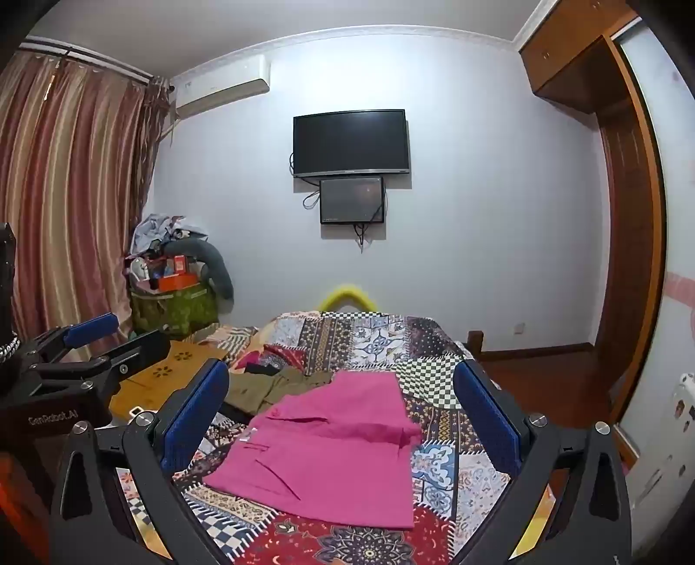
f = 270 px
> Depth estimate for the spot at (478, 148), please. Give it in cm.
The camera is 142.8 cm from the spot at (478, 148).
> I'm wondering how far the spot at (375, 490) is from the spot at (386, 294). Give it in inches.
Looks like 57.9 in.
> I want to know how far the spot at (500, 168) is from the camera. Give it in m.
Estimated at 1.431 m.
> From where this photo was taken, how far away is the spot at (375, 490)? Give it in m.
About 0.320 m.
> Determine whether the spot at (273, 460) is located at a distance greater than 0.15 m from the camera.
Yes
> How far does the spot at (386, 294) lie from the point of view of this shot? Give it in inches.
Somewhere near 68.7 in.
